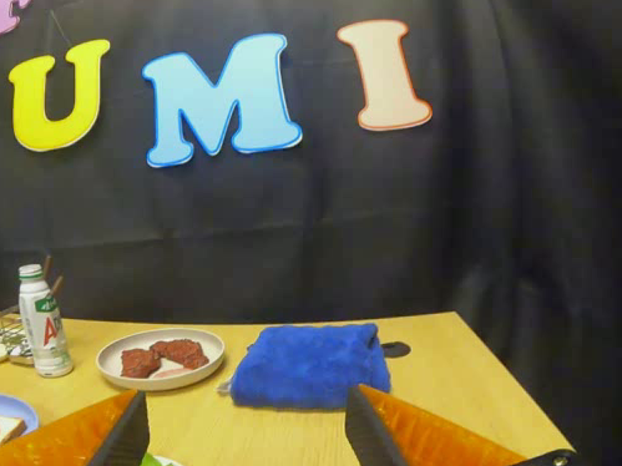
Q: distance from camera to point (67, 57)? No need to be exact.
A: Approx. 79 centimetres.
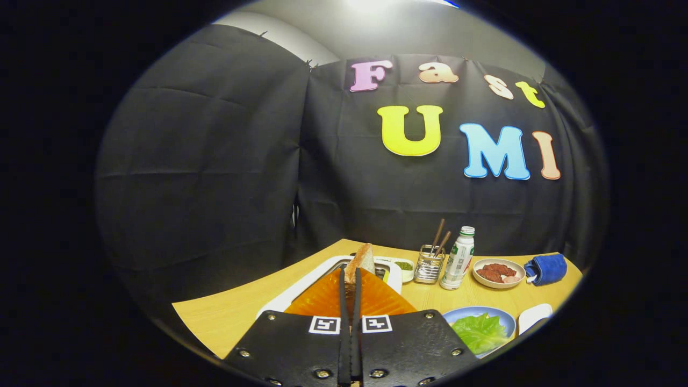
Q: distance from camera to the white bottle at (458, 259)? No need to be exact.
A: Approx. 33 centimetres.
